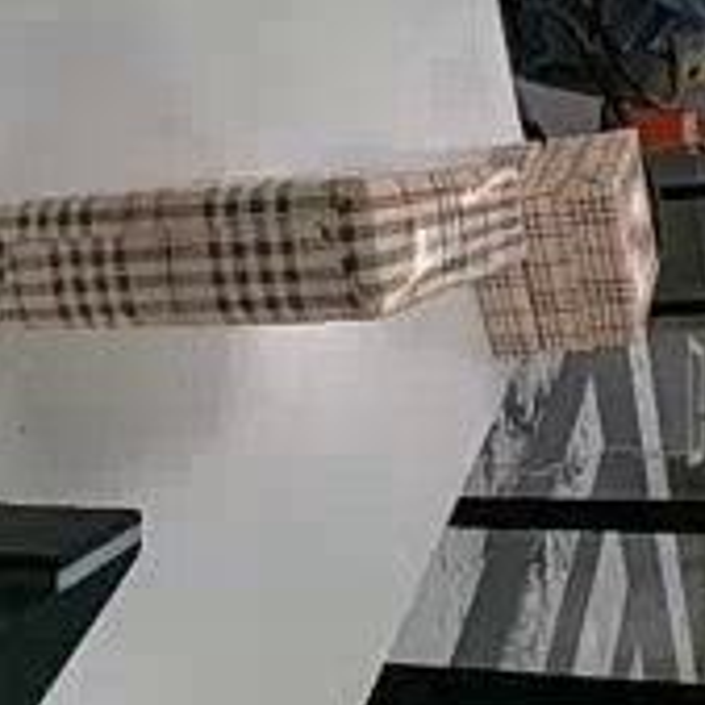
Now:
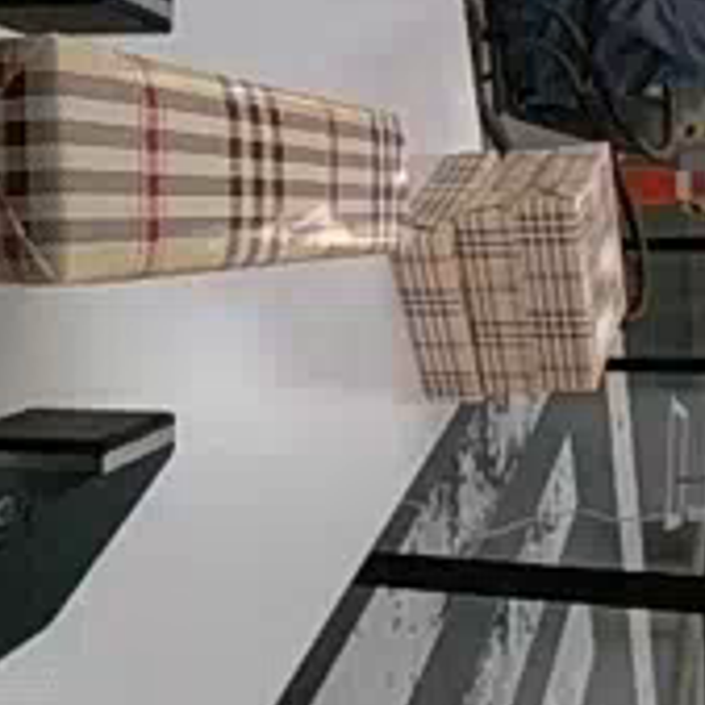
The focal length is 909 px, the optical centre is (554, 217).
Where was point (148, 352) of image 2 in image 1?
[303, 340]
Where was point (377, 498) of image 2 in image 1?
[463, 444]
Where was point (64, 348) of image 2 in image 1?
[253, 342]
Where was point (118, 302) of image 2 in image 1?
hidden
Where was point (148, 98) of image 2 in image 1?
[399, 198]
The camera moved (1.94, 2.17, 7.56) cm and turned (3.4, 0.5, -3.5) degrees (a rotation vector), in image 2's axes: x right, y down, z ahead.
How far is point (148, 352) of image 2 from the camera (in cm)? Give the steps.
In image 1: (303, 340)
Lens distortion: small
With the camera's turn undone = (303, 340) rotated by (-3.4, -0.5, 3.5) degrees = (283, 380)
Disparity in x = 283 − 148 = 135 px
Pixels from centre = 283 − 554 = -271 px
Depth = (focal length × move right − pixels from centre × move ahead) ÷ disparity = (909 × 1.94 − (-271) × 7.56) ÷ 135 = (1763.46 − (-2048.76)) ÷ 135 = 3812.22 ÷ 135 = 28.2 cm
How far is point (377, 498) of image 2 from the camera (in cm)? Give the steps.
In image 1: (463, 444)
Lens distortion: small
With the camera's turn undone = (463, 444) rotated by (-3.4, -0.5, 3.5) degrees = (438, 496)
Disparity in x = 438 − 377 = 61 px
Pixels from centre = 438 − 554 = -116 px
Depth = (focal length × move right − pixels from centre × move ahead) ÷ disparity = (909 × 1.94 − (-116) × 7.56) ÷ 61 = (1763.46 − (-876.96)) ÷ 61 = 2640.42 ÷ 61 = 43.3 cm
